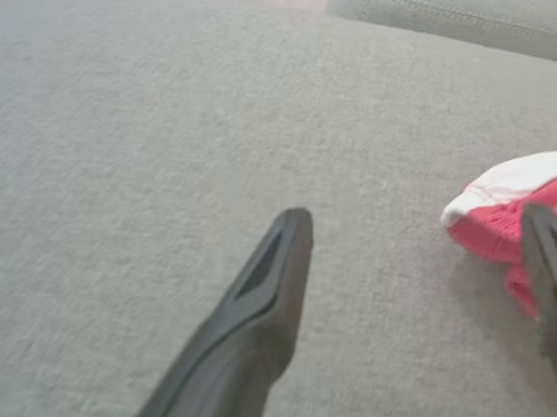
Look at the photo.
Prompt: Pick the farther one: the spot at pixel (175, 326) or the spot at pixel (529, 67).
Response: spot at pixel (529, 67)

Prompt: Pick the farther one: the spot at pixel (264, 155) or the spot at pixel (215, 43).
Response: spot at pixel (215, 43)

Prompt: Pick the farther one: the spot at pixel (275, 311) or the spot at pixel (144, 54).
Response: spot at pixel (144, 54)

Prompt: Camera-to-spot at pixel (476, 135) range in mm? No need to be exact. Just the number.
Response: 282

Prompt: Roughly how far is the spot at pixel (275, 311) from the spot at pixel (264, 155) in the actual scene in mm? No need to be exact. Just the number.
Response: 184

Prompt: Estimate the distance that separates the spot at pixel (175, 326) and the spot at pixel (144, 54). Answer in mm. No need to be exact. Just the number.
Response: 195

